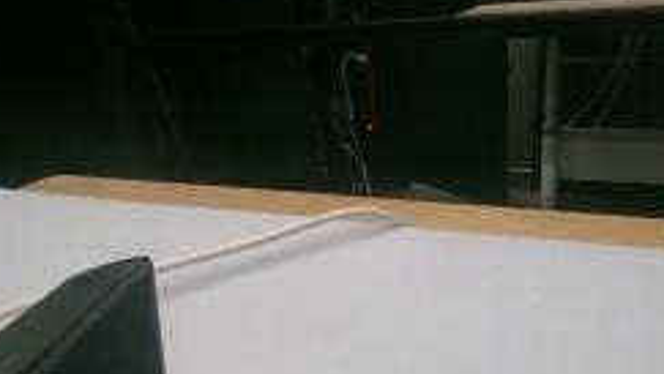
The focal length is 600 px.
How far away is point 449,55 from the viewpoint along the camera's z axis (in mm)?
1983

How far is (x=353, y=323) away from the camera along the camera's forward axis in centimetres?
33.0

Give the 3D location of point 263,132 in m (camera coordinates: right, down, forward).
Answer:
(-0.196, -0.155, 1.762)

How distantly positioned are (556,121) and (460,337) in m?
1.443

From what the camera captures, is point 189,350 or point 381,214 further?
point 381,214

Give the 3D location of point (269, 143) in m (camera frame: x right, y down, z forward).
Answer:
(-0.182, -0.125, 1.778)

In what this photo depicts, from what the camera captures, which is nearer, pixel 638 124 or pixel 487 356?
pixel 487 356

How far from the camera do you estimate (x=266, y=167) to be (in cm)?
179.4

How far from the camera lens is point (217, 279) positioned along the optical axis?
1.311 feet

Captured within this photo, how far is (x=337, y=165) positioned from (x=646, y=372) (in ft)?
5.731

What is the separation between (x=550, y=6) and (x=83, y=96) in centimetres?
113.3

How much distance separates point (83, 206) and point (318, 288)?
1.009ft

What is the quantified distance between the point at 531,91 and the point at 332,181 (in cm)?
68.3

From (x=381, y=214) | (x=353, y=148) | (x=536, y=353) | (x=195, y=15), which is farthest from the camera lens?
(x=353, y=148)

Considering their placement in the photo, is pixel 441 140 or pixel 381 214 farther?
pixel 441 140

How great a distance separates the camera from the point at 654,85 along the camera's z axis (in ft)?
6.067

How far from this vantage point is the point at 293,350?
1.013 feet

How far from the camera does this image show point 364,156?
84.92 inches

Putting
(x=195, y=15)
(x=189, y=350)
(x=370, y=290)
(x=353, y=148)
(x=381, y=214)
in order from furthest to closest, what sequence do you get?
(x=353, y=148), (x=195, y=15), (x=381, y=214), (x=370, y=290), (x=189, y=350)

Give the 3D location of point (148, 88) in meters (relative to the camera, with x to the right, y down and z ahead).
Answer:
(-0.473, -0.251, 1.593)

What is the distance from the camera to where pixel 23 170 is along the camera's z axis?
1.422 m

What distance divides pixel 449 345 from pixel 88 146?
146.3 cm

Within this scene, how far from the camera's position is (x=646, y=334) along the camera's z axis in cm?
28.9
